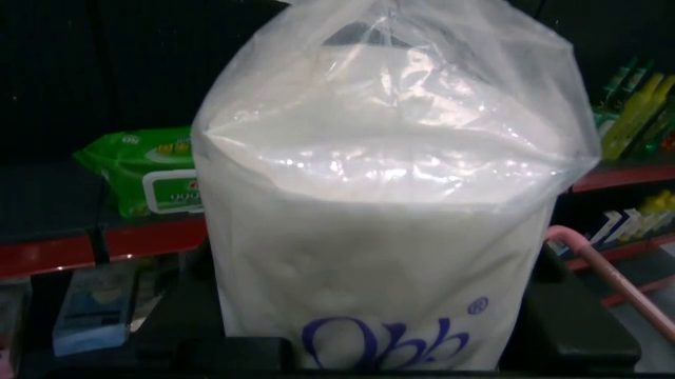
At what distance from the camera does pixel (140, 252) appear (metres)? Answer in JSON.
Answer: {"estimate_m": 0.413}
At what distance from the camera does pixel (649, 287) appear (metres)? Answer in JSON.
Answer: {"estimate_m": 1.400}
At what distance from the camera does pixel (73, 234) appear (metres)? Answer in JSON.
Answer: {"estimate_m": 0.391}
At what distance from the camera does pixel (186, 213) appear (metres)? Answer in JSON.
Answer: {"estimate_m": 0.417}
At what distance from the camera does pixel (605, 271) appear (metres)? Answer in JSON.
Answer: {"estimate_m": 0.554}
At what distance from the camera does pixel (618, 208) appear (metres)? Answer in JSON.
Answer: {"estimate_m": 1.096}
